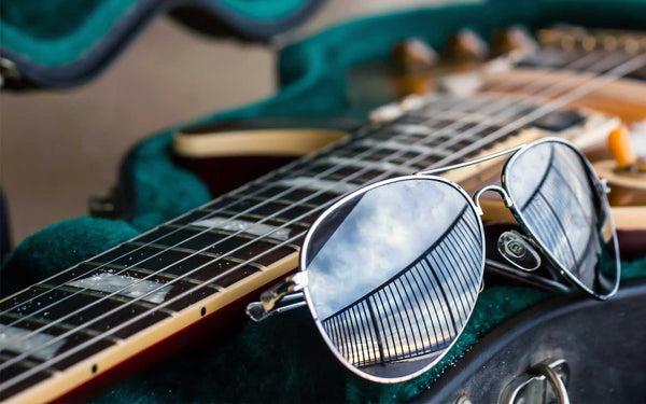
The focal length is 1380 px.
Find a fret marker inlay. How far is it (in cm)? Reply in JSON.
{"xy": [124, 282], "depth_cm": 46.2}
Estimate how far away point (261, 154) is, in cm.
65.7
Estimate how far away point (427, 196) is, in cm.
48.2
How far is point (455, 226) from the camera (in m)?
0.484
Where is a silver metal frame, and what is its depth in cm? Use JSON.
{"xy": [479, 212], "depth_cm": 48.7}
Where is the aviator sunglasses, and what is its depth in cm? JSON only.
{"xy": [437, 258], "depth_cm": 47.5}
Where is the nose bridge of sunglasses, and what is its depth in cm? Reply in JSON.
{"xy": [495, 190], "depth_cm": 49.9}
